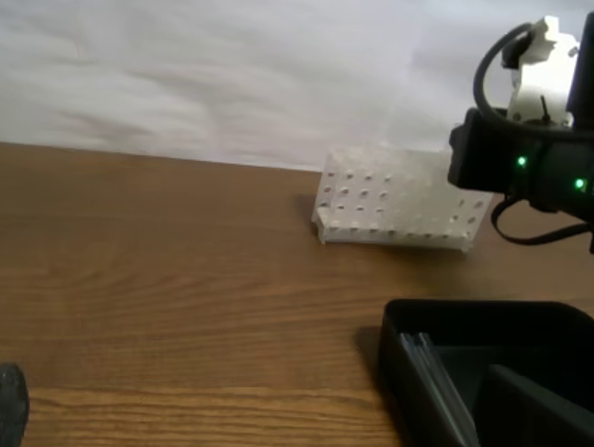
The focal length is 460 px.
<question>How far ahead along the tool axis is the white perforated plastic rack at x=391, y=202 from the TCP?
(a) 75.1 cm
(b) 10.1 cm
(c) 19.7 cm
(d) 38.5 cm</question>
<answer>(d)</answer>
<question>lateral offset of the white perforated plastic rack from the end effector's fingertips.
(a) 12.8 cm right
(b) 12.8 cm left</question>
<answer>(a)</answer>
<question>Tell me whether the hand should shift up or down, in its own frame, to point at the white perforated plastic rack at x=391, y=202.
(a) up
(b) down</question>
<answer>(b)</answer>
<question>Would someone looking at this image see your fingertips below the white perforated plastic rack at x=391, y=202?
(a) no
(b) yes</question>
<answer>(b)</answer>
